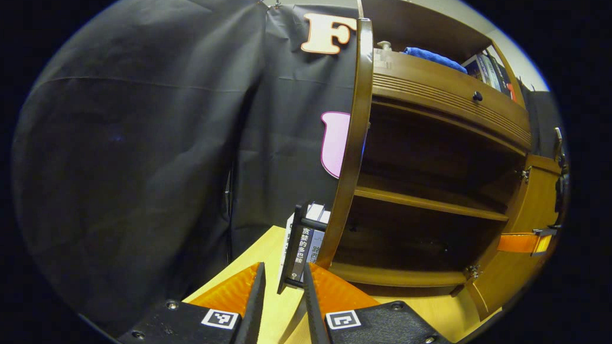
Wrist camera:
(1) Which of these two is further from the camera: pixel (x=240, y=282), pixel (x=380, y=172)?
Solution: Pixel (x=380, y=172) is further.
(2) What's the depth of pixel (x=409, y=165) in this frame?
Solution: Somewhere near 0.634 m.
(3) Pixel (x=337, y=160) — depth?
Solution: It's about 0.744 m away.
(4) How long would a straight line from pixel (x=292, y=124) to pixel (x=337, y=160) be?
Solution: Roughly 0.238 m in a straight line.
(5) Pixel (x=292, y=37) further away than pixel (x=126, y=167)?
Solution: Yep.
